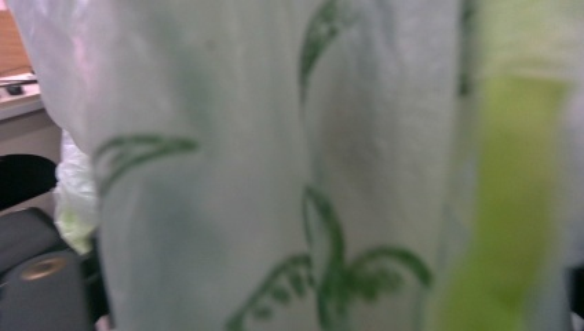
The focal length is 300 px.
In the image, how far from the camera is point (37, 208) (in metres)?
1.13

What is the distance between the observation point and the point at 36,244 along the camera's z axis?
37.26 inches

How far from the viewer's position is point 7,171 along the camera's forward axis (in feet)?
2.52

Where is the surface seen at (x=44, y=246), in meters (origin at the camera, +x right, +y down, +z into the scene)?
(-0.787, 0.255, 0.943)

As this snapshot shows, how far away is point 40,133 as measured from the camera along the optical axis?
4.599 ft

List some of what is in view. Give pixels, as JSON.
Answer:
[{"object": "bag", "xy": [289, 166]}]

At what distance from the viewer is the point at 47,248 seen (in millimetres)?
931

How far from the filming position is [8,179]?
0.78m

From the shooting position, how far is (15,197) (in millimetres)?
822

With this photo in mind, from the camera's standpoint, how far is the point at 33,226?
1.02m
